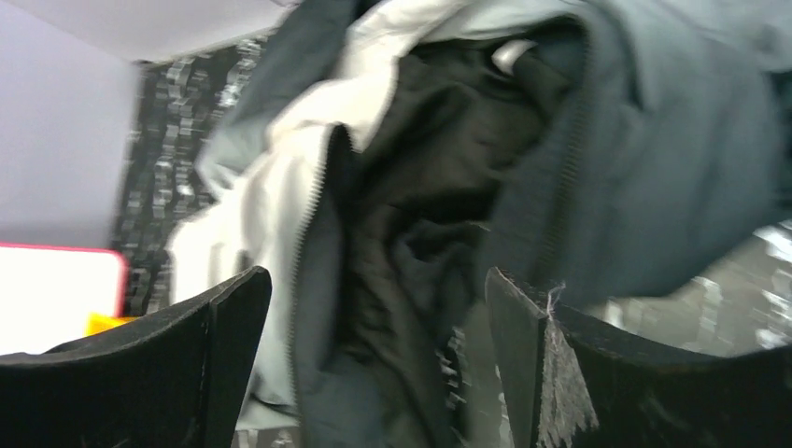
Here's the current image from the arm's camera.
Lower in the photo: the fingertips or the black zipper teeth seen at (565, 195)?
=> The fingertips.
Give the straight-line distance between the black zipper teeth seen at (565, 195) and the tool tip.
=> 6.2 in.
